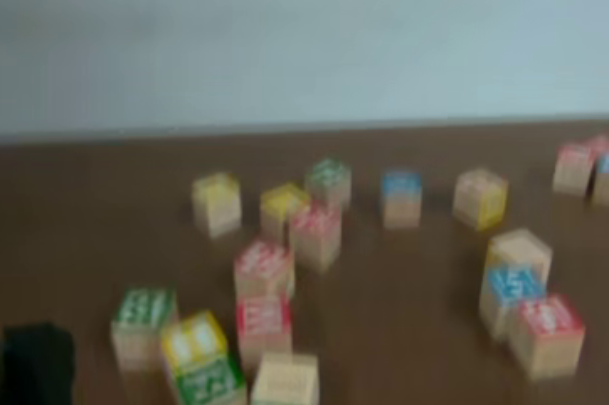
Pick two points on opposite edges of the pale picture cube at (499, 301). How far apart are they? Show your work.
Real size ≈ 4.4 cm
Opposite edges: (483, 320), (530, 269)
Size in the image = √((530 − 483)² + (320 − 269)²) = 69 px
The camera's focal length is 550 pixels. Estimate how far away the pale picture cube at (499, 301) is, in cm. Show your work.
Depth = focal length × real size ÷ size in the image = 550 × 4.4 ÷ 69 = 35.1 cm
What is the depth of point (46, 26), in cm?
56.4
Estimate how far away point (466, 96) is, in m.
0.63
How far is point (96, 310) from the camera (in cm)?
37.0
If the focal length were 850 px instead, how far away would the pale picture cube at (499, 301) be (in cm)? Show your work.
Depth = focal length × real size ÷ size in the image = 850 × 4.4 ÷ 69 = 54.2 cm
